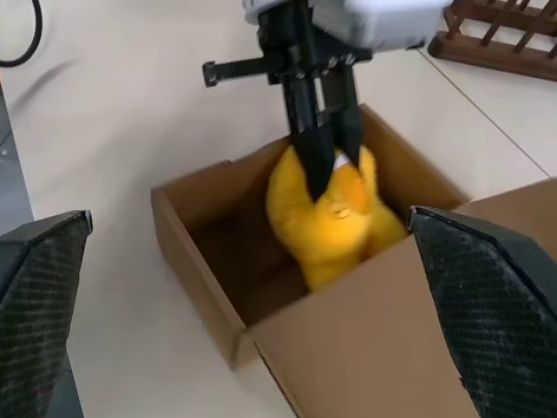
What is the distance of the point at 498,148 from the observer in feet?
1.366

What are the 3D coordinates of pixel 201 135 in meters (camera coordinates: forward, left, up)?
(0.343, 0.058, 0.056)

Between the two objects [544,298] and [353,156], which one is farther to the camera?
[353,156]

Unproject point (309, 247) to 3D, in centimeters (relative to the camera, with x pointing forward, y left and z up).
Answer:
(25.9, -1.7, -2.1)

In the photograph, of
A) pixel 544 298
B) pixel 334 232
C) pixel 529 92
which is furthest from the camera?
pixel 529 92

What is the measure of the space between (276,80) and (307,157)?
1.79 inches

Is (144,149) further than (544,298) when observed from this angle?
Yes

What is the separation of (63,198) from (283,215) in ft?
0.479

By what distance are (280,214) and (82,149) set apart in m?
0.157

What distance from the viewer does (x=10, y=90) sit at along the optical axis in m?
0.337

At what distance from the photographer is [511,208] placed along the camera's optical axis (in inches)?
9.25

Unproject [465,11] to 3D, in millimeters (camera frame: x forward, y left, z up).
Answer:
(479, -190, 202)

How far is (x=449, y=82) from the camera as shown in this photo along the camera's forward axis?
0.464 m

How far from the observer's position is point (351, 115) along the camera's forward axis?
260mm

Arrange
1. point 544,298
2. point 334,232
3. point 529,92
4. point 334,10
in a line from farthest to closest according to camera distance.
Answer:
point 529,92 → point 334,232 → point 334,10 → point 544,298

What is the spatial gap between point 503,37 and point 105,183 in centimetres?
48.1

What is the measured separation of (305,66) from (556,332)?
7.44 inches

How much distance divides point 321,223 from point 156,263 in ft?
0.329

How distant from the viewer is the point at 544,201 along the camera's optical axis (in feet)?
0.796

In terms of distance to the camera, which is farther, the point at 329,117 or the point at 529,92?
the point at 529,92

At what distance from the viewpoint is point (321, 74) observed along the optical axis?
9.81 inches

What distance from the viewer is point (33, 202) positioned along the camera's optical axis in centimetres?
28.5

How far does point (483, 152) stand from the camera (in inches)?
16.04
